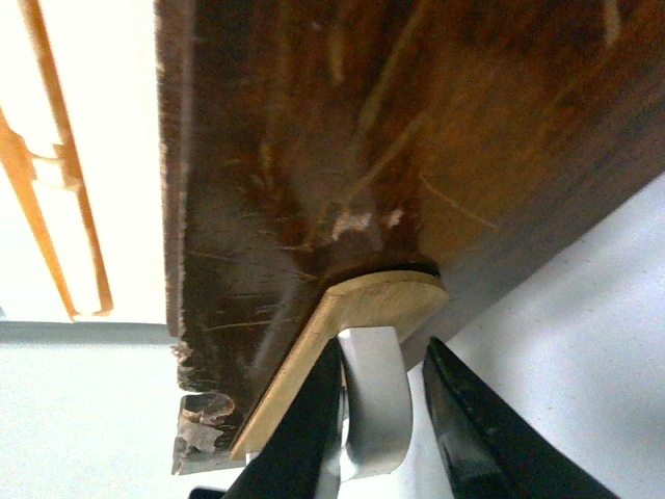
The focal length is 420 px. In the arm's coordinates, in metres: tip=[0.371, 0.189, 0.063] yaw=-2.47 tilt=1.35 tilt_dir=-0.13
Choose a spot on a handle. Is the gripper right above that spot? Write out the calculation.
Handle: at (373, 400)
Where the gripper would land: (365, 347)
Gap right in the image ≈ 0.008 m
Gap up in the image ≈ -0.012 m
Image right, in the arm's axes = (cos(yaw), sin(yaw)) = (cos(-2.47), sin(-2.47)) = (-0.783, -0.622)
Image up, in the arm's axes = (-sin(yaw), cos(yaw)) = (0.622, -0.783)
Move = gap right · image right + gap up · image up = 0.008 · (-0.783, -0.622) + (-0.012) · (0.622, -0.783) = (-0.014, 0.004) m
Goal = tip + move = (0.371, 0.189) + (-0.014, 0.004) = (0.357, 0.193) m
Distance to move = √((-0.014)² + 0.004²) = 0.015 m
Lined up (within 0.02 m)? 0.015 < 0.02, so yes
